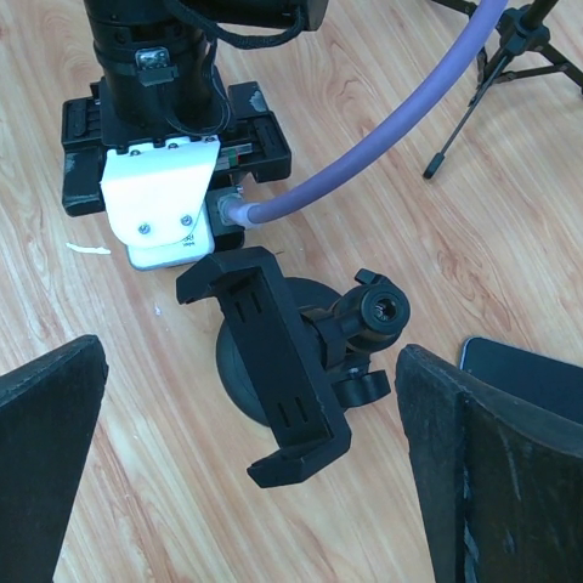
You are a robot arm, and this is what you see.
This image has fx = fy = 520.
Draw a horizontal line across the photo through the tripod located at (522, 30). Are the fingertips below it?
yes

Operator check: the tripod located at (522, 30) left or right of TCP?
right

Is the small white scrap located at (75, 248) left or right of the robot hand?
left

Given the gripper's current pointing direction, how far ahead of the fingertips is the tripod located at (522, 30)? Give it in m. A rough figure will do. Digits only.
0.32

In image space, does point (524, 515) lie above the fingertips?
no

